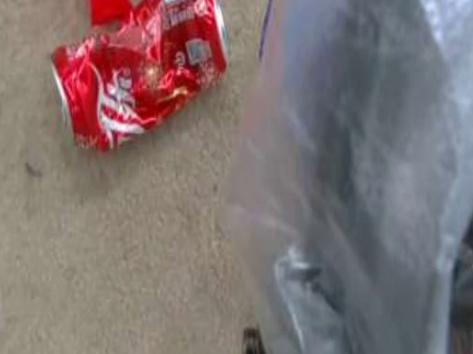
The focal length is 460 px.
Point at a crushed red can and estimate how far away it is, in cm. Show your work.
Location: (127, 75)
Edges: (64, 114), (221, 14)
Apparent span = sqrt((221 - 64)^2 + (114 - 14)^2) = 186 px
Physical span: about 12.9 cm
Distance from the camera = focal length * physical span / apparent span = 460 * 12.9 / 186 = 31.9 cm
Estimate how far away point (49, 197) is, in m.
0.347
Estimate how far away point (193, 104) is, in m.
0.386
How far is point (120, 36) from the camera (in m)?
0.339
